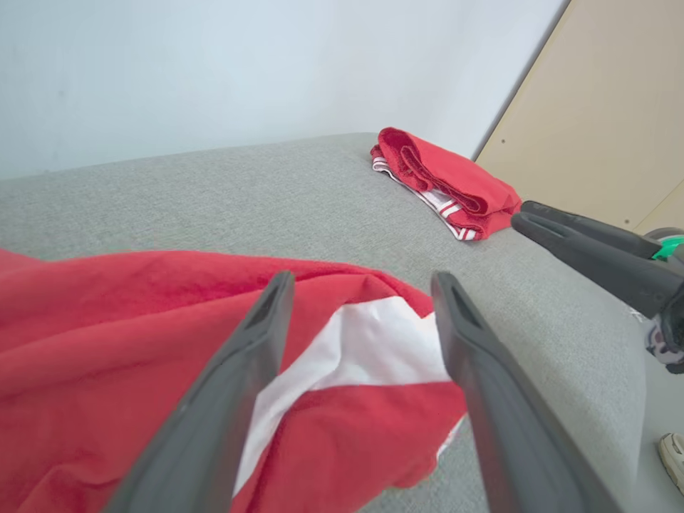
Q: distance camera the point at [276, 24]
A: 45.7 cm
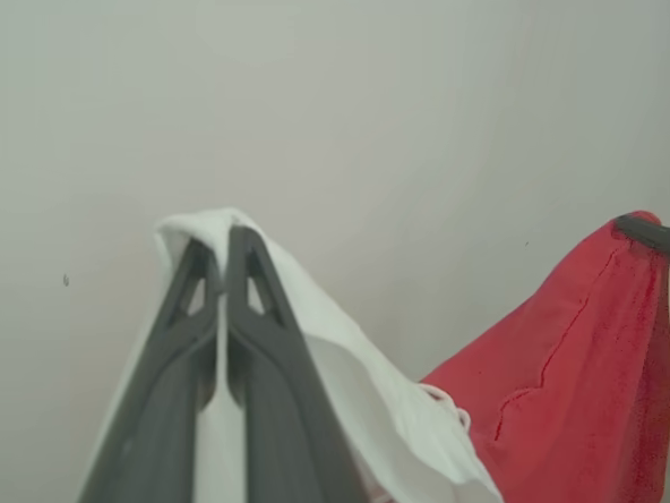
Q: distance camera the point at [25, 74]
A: 26.7 cm
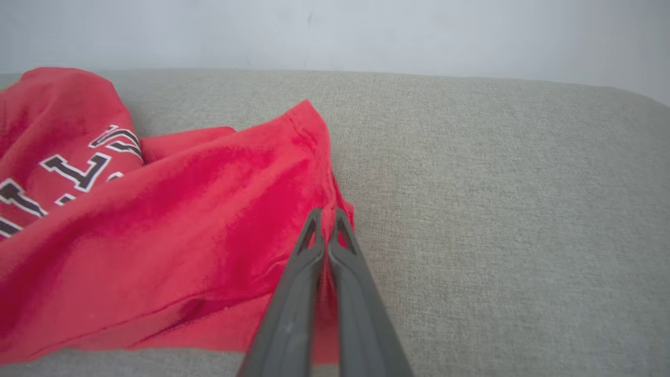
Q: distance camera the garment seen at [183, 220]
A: 14.3 cm
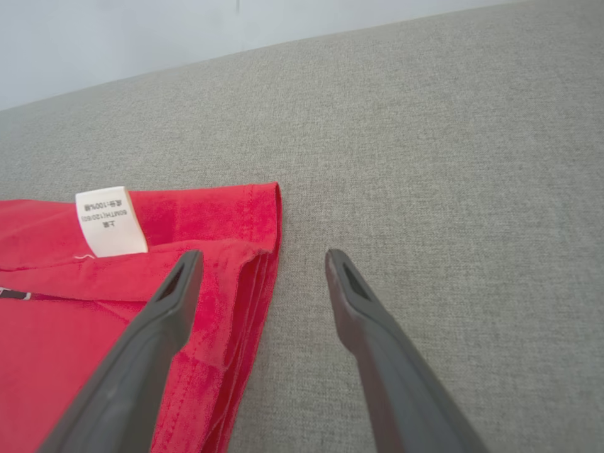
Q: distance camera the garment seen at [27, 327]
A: 14.6 cm
